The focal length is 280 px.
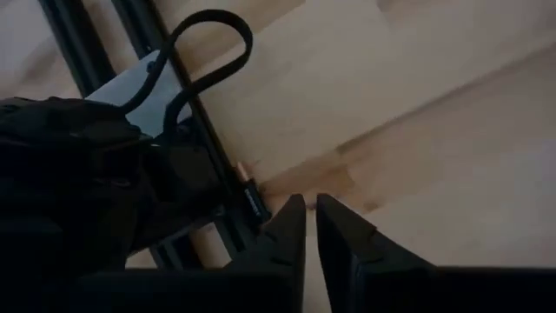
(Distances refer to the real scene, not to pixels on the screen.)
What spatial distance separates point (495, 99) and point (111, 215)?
0.194m

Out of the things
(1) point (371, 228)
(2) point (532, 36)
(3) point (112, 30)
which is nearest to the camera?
(1) point (371, 228)

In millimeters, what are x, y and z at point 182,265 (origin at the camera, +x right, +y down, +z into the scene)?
(-66, 72, 188)

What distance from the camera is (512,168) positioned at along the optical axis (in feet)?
0.523

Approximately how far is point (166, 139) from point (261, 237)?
13.1 cm

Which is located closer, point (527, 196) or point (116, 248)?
point (116, 248)

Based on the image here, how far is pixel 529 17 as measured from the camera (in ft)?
0.502

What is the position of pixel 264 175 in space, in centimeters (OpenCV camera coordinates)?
(-1.0, 1.1, 18.9)

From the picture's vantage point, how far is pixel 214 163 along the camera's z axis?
0.180 meters

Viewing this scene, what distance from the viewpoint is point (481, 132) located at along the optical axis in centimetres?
16.1

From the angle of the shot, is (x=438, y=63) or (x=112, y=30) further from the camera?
(x=112, y=30)

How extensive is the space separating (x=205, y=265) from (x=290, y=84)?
0.137 m

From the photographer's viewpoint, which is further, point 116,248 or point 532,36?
point 532,36

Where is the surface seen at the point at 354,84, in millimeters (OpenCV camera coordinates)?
(46, -46, 174)

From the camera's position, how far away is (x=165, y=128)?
0.175 metres

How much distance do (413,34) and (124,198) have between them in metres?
0.173

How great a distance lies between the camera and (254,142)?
0.619 feet

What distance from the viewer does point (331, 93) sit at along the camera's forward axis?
0.580 ft

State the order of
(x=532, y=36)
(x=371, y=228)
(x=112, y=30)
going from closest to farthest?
(x=371, y=228), (x=532, y=36), (x=112, y=30)

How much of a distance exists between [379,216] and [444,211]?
0.124 feet

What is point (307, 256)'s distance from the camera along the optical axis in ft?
0.609

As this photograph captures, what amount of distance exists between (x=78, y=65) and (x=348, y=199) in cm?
19.8

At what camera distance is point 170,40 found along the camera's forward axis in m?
0.182
